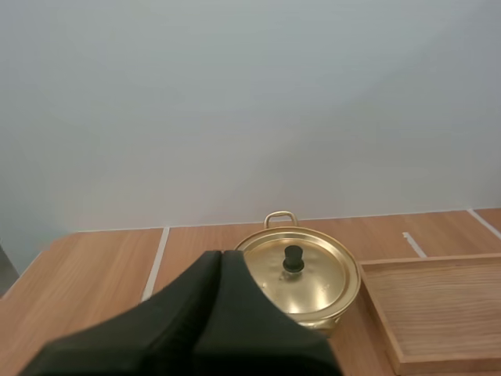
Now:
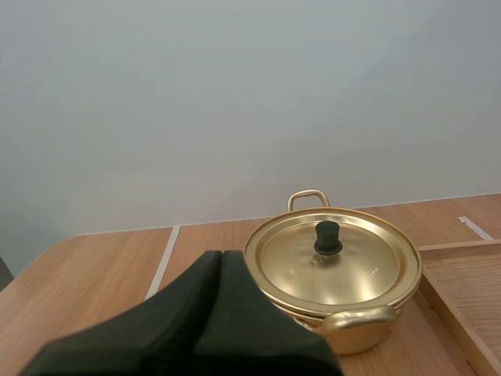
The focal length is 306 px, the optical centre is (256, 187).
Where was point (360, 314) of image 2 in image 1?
[311, 324]
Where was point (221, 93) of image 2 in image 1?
[212, 120]
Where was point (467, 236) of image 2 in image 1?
[405, 251]
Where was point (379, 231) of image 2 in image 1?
[334, 251]
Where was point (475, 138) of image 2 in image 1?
[422, 168]
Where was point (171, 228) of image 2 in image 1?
[161, 229]
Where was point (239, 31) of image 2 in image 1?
[230, 70]
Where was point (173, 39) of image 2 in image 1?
[172, 72]
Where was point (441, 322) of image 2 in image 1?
[373, 322]
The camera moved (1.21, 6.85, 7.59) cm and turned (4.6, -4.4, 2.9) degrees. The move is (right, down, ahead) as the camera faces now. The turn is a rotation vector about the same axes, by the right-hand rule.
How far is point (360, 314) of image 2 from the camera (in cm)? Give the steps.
Match in image 1: (311, 324)
Lens distortion: small
Without the rotation = (311, 324) rotated by (-4.6, 4.4, -2.9) degrees = (346, 354)
Disparity in y = 354 - 314 = 40 px
Pixels from centre = 354 - 187 = 167 px
Depth = (focal length * move down - pixels from centre * move ahead) / disparity = (306 * 6.85 - 167 * 7.59) / 40 = (2096.1 - 1267.53) / 40 = 828.57 / 40 = 20.7 cm
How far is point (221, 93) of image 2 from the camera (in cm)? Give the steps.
Match in image 1: (212, 120)
Lens distortion: small
Without the rotation = (212, 120) rotated by (-4.6, 4.4, -2.9) degrees = (234, 147)
Disparity in y = 147 - 93 = 54 px
Pixels from centre = 147 - 187 = -40 px
Depth = (focal length * move down - pixels from centre * move ahead) / disparity = (306 * 6.85 - (-40) * 7.59) / 54 = (2096.1 - (-303.6)) / 54 = 2399.7 / 54 = 44.4 cm
